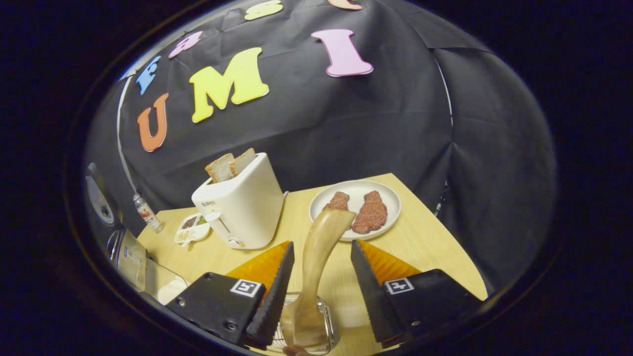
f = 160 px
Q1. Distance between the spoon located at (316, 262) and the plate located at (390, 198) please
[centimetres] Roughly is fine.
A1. 28

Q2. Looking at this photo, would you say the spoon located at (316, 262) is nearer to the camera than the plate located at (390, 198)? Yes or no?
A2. yes

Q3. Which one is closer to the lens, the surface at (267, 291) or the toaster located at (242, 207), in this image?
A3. surface at (267, 291)

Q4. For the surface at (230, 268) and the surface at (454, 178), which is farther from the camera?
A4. surface at (454, 178)

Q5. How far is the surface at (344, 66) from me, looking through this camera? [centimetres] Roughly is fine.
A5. 41

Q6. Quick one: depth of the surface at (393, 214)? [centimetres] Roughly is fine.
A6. 29

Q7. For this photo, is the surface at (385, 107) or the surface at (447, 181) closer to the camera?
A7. surface at (385, 107)

